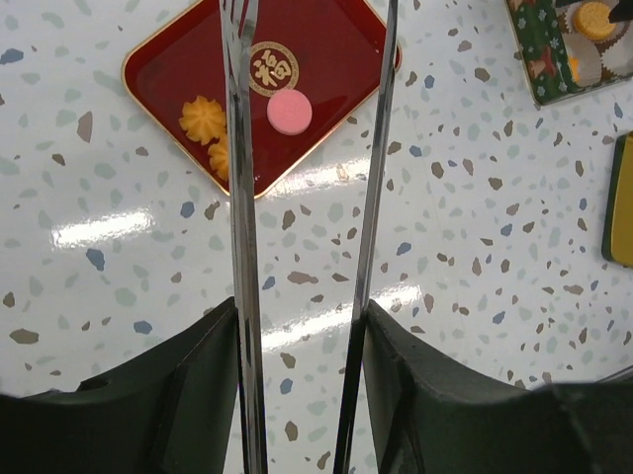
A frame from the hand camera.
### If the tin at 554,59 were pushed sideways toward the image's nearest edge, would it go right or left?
right

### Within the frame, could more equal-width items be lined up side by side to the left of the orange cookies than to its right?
no

